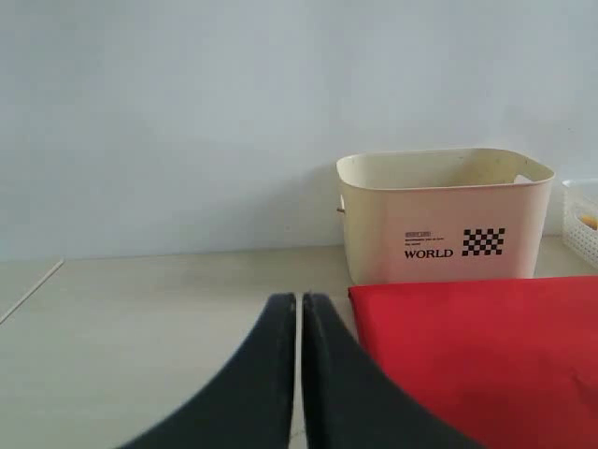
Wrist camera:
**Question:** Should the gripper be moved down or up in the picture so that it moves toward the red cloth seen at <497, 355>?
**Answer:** down

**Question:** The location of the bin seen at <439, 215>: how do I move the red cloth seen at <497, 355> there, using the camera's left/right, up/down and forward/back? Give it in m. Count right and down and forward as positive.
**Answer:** (-0.023, -0.128, 0.097)

